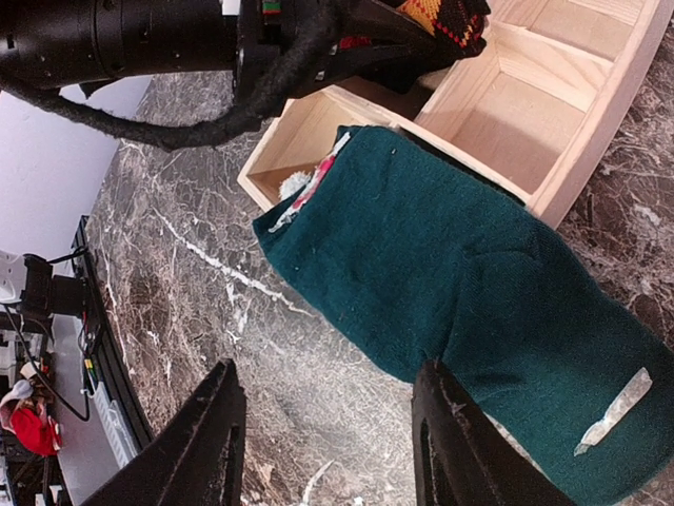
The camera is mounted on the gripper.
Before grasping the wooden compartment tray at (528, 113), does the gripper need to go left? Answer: No.
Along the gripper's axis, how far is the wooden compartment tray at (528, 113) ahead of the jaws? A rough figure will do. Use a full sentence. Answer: The axial distance from the jaws to the wooden compartment tray at (528, 113) is 14cm.
